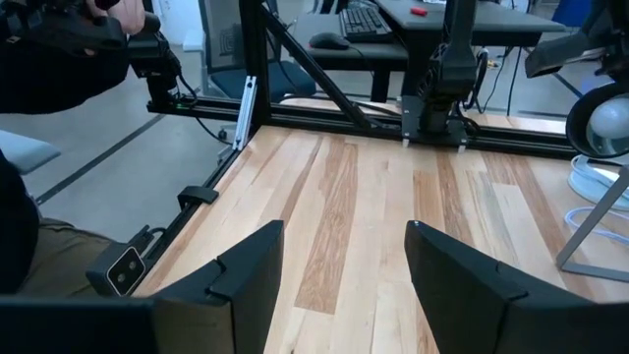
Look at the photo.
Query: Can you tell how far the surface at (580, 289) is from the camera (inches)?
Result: 14.8in
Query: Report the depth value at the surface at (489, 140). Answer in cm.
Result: 62.9cm
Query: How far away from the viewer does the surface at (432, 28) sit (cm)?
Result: 89.8cm
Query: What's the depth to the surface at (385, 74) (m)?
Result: 1.005m
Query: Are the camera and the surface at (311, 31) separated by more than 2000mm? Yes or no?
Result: no
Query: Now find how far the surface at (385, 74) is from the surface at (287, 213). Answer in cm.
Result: 70.6cm
